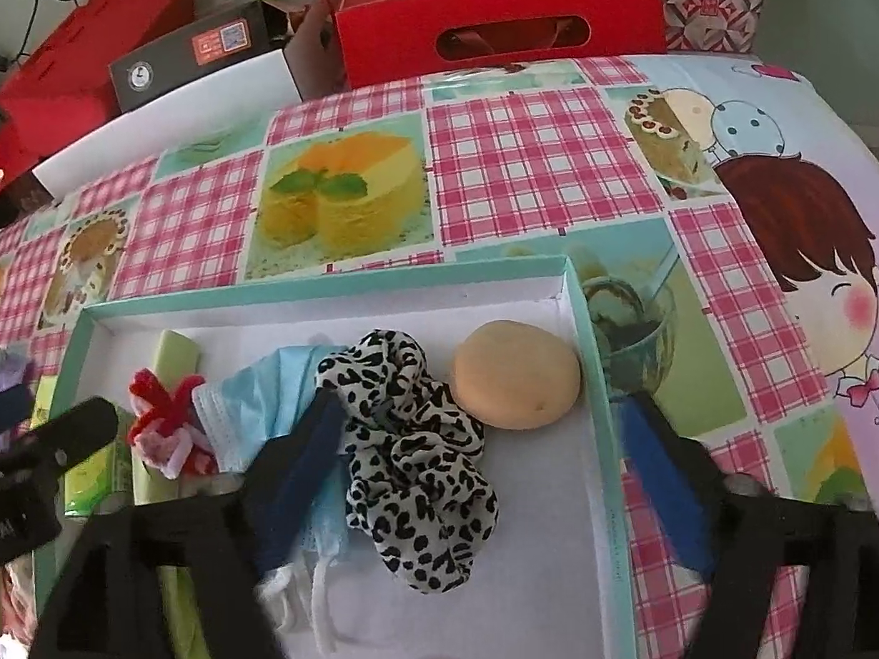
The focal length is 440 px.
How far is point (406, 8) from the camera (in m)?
0.34
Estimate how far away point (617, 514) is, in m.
0.12
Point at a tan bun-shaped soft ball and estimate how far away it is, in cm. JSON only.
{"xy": [516, 377], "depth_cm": 15.3}
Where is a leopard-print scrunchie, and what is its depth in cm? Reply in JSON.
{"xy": [421, 499], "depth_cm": 11.4}
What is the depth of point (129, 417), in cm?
16.4
